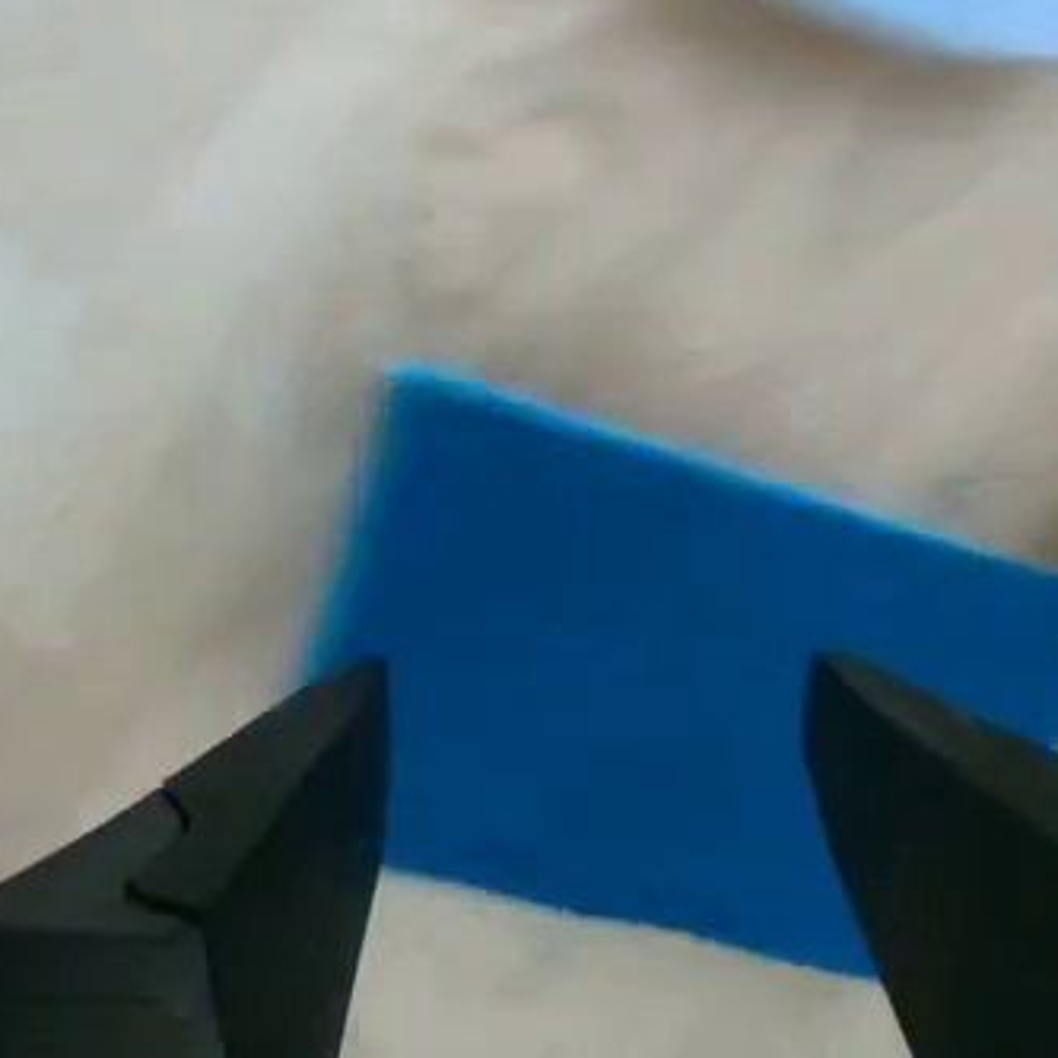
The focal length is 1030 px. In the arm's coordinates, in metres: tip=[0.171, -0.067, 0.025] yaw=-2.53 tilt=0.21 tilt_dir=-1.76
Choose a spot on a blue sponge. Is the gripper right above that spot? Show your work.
Blue sponge: pixel (595, 589)
Going straight down, the gripper lands at: (529, 590)
Gap right in the image ≈ 0.009 m
Gap up in the image ≈ 0.000 m
Image right, in the arm's axes = (cos(yaw), sin(yaw)) = (cos(-2.53), sin(-2.53)) = (-0.819, -0.574)
Image up, in the arm's axes = (-sin(yaw), cos(yaw)) = (0.574, -0.819)
Move = gap right · image right + gap up · image up = 0.009 · (-0.819, -0.574) + 0.000 · (0.574, -0.819) = (-0.007, -0.005) m
New position = tip + move = (0.171, -0.067) + (-0.007, -0.005) = (0.164, -0.072) m
Distance to move = √((-0.007)² + (-0.005)²) = 0.009 m
Lined up (within 0.02 m)? 0.009 < 0.02, so yes
